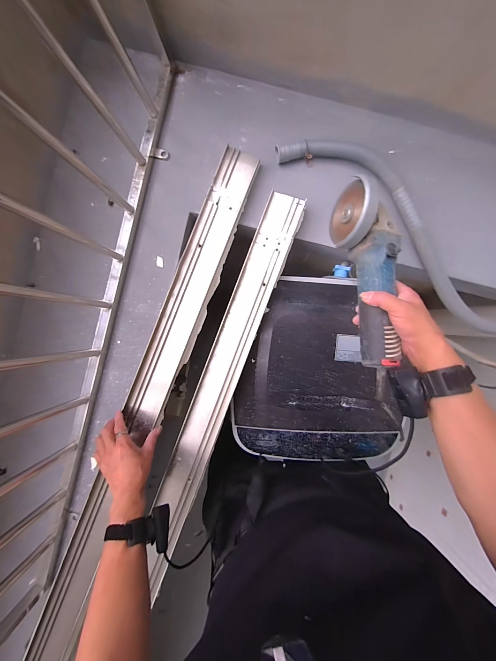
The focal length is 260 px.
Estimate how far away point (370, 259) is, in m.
0.369
